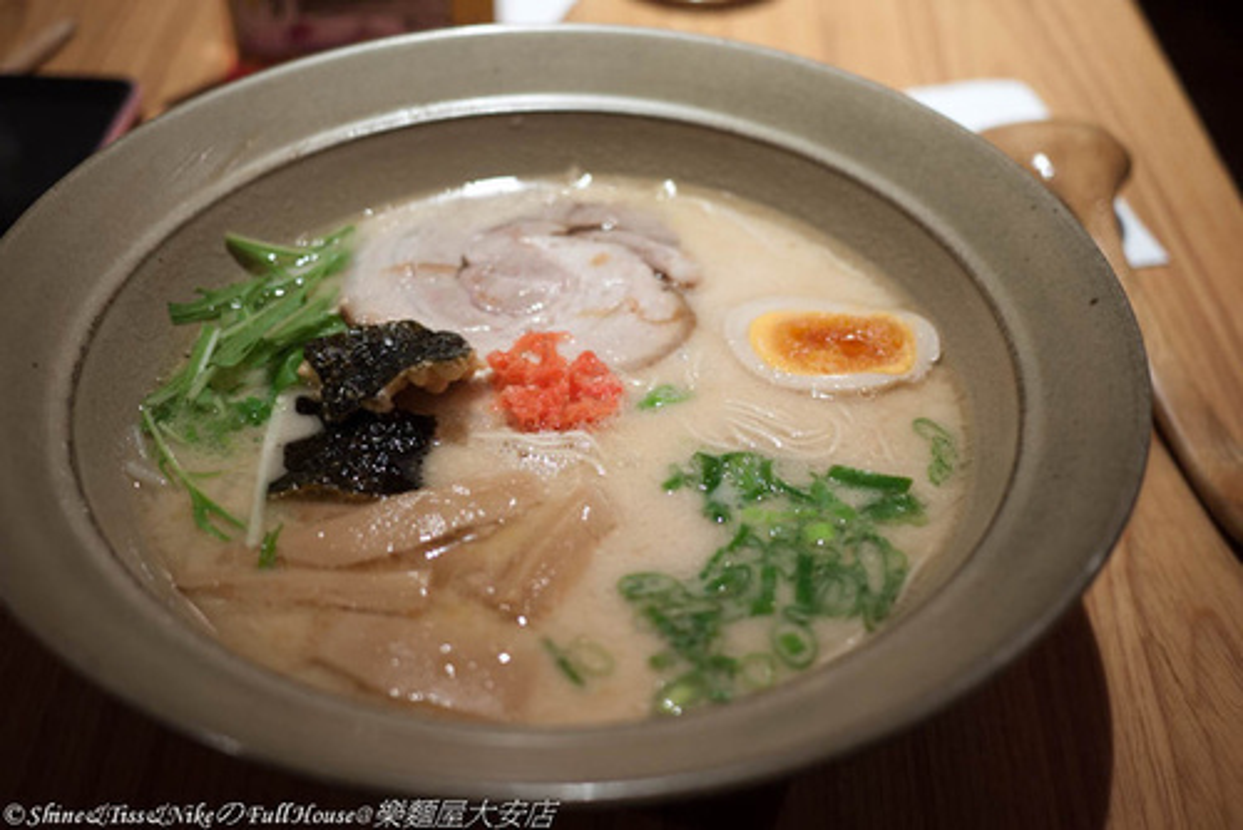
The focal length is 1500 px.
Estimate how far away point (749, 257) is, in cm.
39.5
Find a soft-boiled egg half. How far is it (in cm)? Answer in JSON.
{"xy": [831, 344], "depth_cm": 36.5}
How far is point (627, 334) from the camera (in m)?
0.373
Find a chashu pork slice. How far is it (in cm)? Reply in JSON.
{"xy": [528, 287], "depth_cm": 38.5}
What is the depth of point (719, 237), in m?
0.401
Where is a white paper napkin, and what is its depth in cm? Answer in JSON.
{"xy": [1027, 108], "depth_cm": 45.5}
